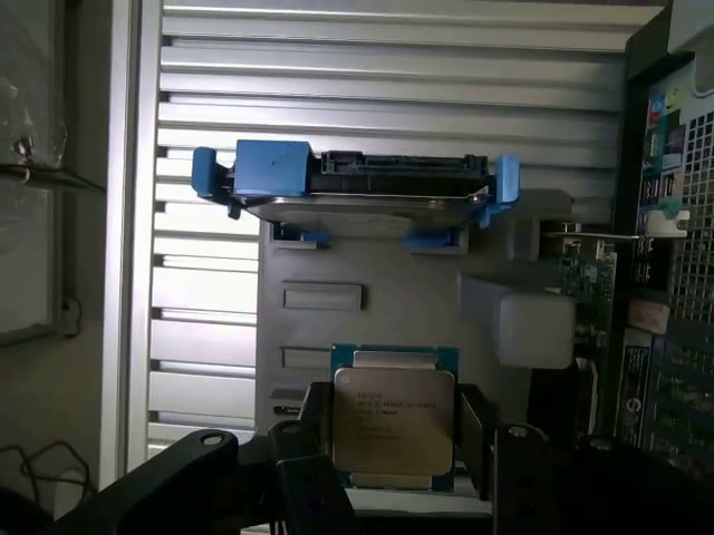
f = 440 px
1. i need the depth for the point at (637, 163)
28.1 cm
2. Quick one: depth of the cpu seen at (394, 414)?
13.5 cm
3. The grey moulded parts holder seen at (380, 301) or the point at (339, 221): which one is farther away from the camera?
the grey moulded parts holder seen at (380, 301)
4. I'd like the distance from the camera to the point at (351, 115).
31.1 cm
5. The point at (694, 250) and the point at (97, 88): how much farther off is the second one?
89.6 cm
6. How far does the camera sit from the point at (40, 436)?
121.8 cm
